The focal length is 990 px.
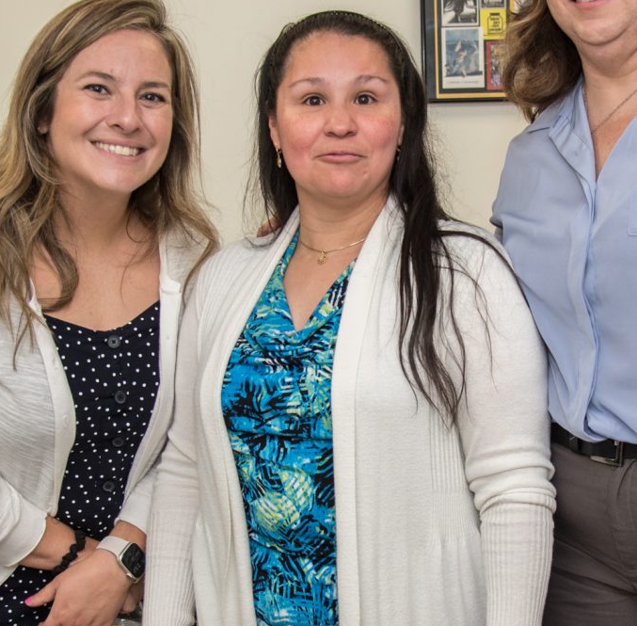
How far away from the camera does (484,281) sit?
1530 millimetres

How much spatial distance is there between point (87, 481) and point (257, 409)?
39cm

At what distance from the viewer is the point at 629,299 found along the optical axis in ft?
4.60

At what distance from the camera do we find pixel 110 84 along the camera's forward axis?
67.6 inches

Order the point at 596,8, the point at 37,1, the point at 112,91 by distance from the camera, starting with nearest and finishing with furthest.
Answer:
the point at 596,8 < the point at 112,91 < the point at 37,1

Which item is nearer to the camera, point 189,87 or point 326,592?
point 326,592

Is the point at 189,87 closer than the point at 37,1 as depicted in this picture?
Yes

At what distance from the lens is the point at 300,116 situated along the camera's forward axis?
1606 mm

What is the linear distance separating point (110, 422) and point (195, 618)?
0.36 meters

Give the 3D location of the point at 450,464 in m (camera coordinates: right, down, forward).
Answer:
(0.20, 0.23, 1.52)

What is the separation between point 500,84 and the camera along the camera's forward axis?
8.78ft

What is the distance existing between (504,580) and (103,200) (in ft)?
3.10

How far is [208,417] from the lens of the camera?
159 cm

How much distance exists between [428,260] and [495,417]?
10.3 inches

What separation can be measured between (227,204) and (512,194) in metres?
1.29

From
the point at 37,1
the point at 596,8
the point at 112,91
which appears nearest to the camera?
the point at 596,8

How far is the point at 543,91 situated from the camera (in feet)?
5.50

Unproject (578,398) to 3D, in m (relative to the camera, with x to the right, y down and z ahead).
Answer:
(0.39, 0.13, 1.47)

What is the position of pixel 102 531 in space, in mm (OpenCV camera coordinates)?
(-376, 380, 1784)

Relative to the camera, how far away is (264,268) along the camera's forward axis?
66.6 inches

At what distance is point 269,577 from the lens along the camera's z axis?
157 centimetres

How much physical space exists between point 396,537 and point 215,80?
1643 mm
